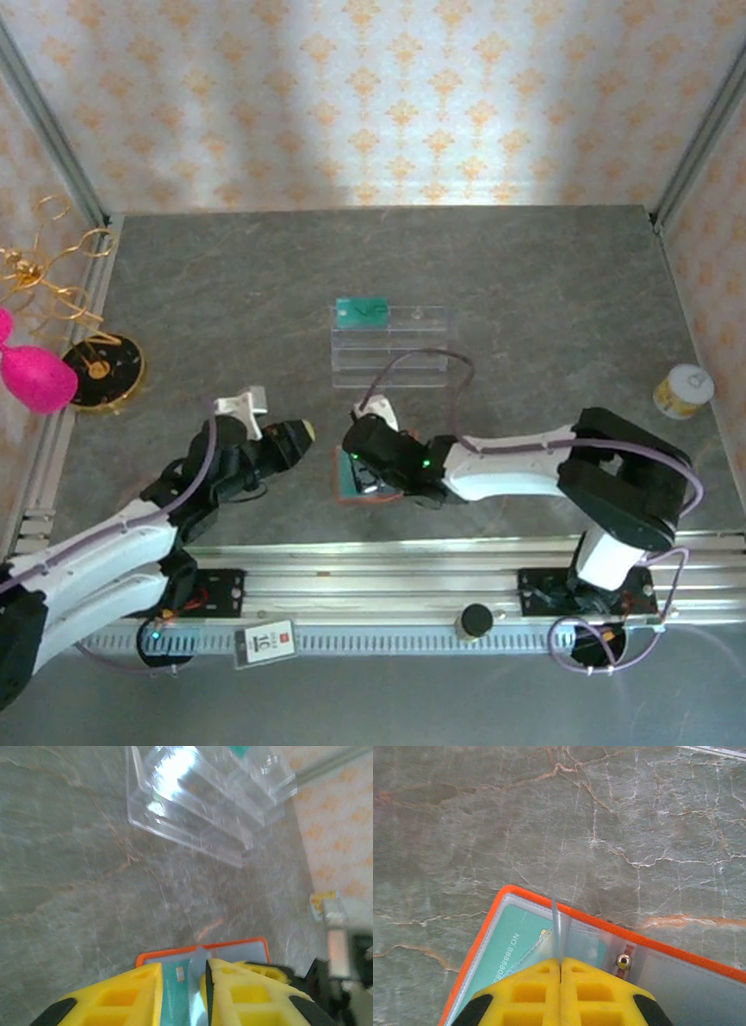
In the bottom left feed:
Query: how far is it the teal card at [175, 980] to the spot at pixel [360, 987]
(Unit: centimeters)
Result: approx. 12.0 centimeters
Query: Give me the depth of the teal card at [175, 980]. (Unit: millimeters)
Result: approx. 183 millimeters
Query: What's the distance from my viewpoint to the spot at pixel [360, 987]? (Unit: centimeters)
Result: approx. 12.1 centimeters
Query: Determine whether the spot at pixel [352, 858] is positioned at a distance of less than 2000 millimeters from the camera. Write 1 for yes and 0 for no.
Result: 1
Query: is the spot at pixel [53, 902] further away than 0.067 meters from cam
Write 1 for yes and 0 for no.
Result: 1
